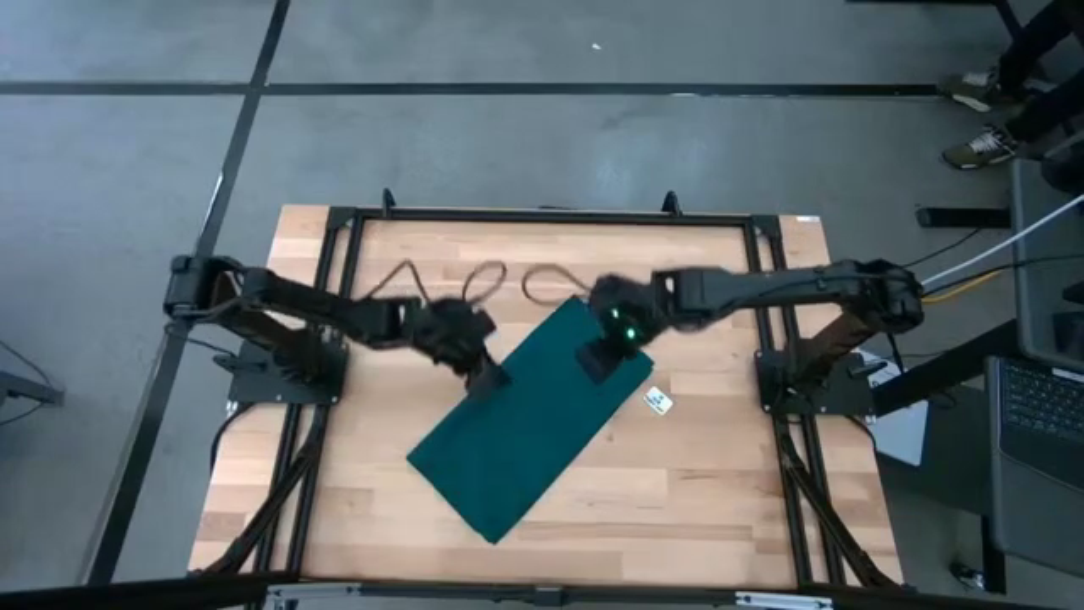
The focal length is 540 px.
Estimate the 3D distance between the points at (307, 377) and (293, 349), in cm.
7.1
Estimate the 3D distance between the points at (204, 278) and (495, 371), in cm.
41.7
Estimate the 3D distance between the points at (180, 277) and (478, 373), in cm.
41.8
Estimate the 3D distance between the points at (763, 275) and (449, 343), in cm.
48.0
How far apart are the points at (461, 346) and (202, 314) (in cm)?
36.6
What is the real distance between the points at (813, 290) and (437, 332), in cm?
51.5
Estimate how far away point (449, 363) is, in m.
0.89
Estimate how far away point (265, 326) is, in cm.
81.8
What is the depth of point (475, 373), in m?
0.85
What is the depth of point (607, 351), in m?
0.83
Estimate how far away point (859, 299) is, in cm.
65.7
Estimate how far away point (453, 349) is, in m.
0.88
